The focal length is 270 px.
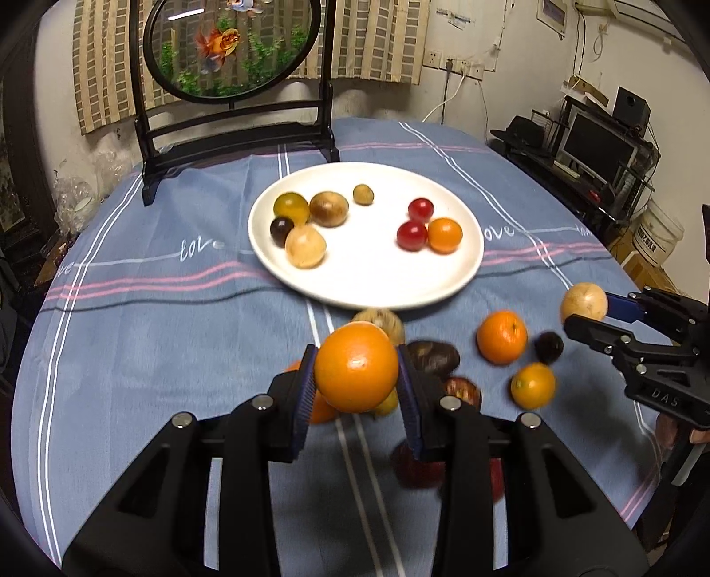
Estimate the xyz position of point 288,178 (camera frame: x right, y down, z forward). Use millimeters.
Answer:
(-85, -133, 329)

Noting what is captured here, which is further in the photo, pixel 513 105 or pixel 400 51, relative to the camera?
pixel 513 105

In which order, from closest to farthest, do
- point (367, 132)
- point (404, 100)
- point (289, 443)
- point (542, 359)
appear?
point (289, 443)
point (542, 359)
point (367, 132)
point (404, 100)

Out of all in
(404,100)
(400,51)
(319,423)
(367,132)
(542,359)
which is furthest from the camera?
(404,100)

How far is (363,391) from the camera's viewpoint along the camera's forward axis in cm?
9.6

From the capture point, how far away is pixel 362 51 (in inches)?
29.11

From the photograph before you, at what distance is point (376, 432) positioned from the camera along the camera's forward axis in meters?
0.168

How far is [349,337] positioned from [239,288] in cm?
16.6

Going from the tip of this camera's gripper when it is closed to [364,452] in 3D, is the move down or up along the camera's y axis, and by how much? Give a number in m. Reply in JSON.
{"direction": "down", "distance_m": 0.080}

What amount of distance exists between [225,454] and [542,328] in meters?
0.292

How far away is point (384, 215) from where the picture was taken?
33.2 centimetres

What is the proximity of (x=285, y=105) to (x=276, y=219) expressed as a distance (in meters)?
0.291

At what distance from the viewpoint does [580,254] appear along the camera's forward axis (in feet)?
1.029

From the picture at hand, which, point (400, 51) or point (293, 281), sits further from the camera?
point (400, 51)

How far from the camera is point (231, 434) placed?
6.0 centimetres

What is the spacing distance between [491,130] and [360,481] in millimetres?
1496

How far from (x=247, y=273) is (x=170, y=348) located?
0.101m

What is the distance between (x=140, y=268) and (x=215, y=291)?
11.7 centimetres

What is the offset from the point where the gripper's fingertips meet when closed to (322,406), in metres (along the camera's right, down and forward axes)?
(-0.019, 0.043, 0.026)

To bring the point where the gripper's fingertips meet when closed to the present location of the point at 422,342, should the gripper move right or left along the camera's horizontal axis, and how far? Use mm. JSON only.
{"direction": "right", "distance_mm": 50}

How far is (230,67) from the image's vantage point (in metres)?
0.314

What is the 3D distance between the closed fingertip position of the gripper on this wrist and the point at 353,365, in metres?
0.034

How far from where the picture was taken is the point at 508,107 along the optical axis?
107.1 centimetres

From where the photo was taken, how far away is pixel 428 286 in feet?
0.841

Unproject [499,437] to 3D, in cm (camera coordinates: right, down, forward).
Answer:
(4.3, 4.7, 6.3)

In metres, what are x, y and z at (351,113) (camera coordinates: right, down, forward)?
(-0.014, -0.715, 1.012)

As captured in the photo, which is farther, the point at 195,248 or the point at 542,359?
the point at 195,248
